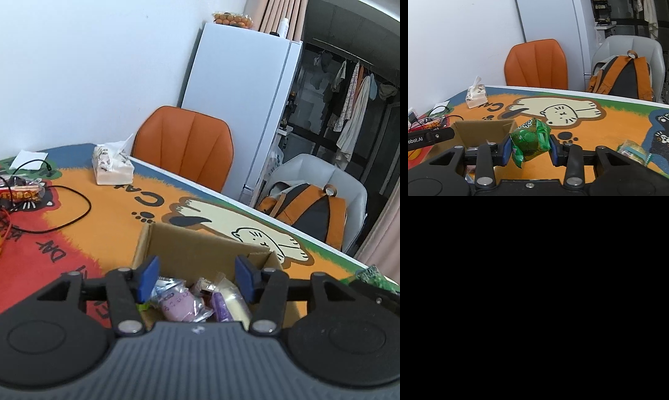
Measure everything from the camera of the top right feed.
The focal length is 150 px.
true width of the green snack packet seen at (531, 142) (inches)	1.5
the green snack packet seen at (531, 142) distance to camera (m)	0.121
